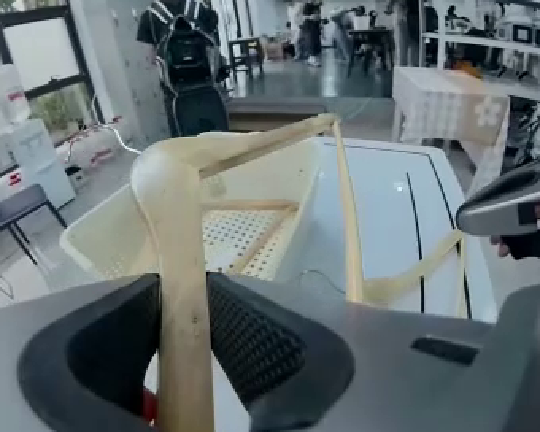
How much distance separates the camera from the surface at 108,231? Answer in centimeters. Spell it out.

Thirty centimetres

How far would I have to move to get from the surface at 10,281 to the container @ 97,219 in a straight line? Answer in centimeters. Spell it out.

One hundred seventy-seven centimetres

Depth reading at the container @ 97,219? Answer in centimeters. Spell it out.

Twenty-eight centimetres

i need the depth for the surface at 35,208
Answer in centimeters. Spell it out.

One hundred eight centimetres

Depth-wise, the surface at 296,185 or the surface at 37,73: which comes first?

The surface at 296,185

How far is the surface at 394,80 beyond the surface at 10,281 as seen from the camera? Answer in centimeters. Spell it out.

Eighty-two centimetres

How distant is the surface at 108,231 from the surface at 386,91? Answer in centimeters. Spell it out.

Three hundred fifty-four centimetres

